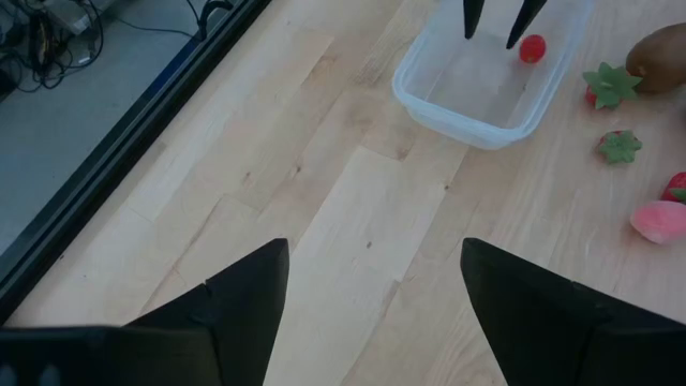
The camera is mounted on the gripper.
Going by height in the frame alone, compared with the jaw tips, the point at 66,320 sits lower.
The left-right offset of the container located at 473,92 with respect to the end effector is 11 cm to the right.
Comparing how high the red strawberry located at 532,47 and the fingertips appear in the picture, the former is higher.
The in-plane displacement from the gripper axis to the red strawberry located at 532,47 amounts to 16 cm to the right and 8 cm up.
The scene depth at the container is 34 cm.
